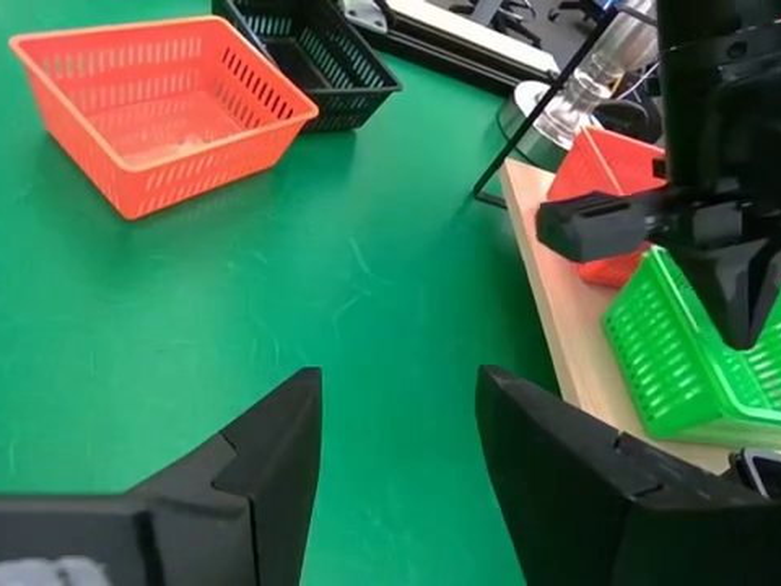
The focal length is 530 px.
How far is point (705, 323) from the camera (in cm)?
29.3
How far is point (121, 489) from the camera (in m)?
0.23
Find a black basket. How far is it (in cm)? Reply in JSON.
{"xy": [300, 31], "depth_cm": 49.3}
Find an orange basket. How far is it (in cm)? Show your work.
Position in the image: (176, 114)
Edge pixels: (53, 136), (261, 55)
Apparent span = √((261 − 53)² + (136 − 55)²) = 223 px
True span ≈ 14.7 cm
Depth = focal length × true span / apparent span = 530 × 14.7 / 223 = 34.9 cm
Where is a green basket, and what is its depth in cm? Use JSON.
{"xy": [773, 396], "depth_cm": 35.7}
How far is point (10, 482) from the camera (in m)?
0.22
